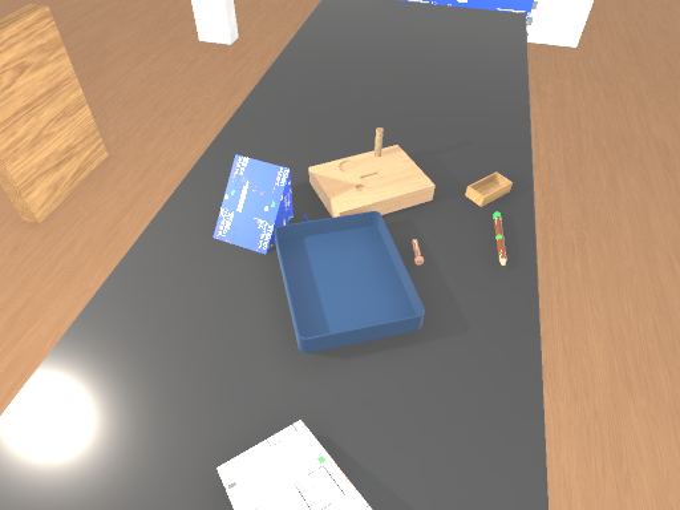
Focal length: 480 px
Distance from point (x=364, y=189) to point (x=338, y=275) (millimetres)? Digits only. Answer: 161
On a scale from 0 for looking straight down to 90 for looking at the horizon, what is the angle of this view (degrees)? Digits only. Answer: 43
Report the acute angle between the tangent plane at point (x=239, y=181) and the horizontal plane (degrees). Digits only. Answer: 45
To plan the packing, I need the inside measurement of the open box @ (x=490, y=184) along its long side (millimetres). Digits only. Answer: 60
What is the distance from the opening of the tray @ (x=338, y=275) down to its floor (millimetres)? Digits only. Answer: 27
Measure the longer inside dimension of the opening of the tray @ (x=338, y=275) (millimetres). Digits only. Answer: 187
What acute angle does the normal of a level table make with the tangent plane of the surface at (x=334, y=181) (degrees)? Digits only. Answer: 90
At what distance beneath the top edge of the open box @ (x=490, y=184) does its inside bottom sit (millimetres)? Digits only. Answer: 15
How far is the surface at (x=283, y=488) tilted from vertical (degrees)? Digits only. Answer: 61
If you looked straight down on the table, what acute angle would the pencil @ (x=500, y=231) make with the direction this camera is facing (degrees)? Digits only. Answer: 7
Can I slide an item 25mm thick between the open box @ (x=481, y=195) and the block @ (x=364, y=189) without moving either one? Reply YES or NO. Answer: YES
